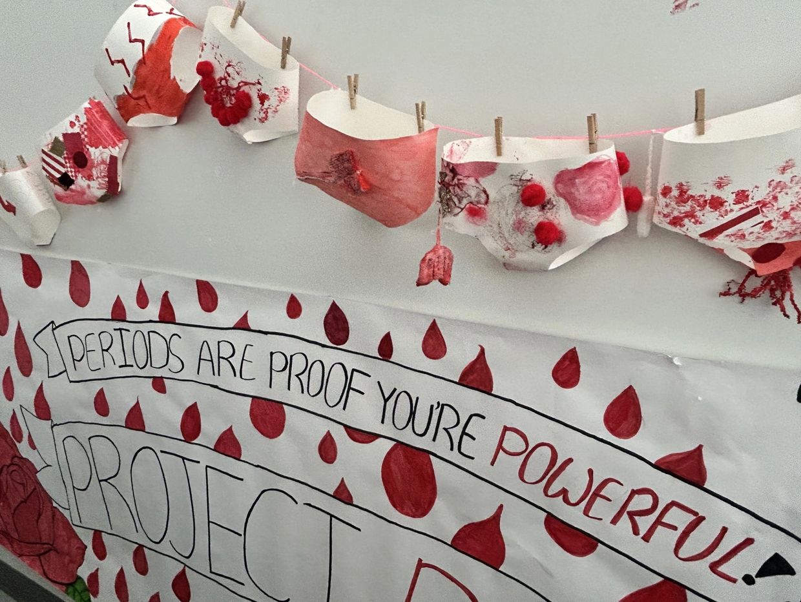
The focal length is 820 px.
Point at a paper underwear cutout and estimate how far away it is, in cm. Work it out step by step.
Pixel: (531, 198)
Endpoints: (439, 189), (624, 208)
Size in pixels = √((624 - 439)² + (208 - 189)²) = 186 px
Actual size ≈ 18.5 cm
Depth = focal length × actual size / size in pixels = 820 × 18.5 / 186 = 81.6 cm
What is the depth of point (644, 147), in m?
0.807
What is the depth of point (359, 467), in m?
1.062
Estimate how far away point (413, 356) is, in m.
0.983
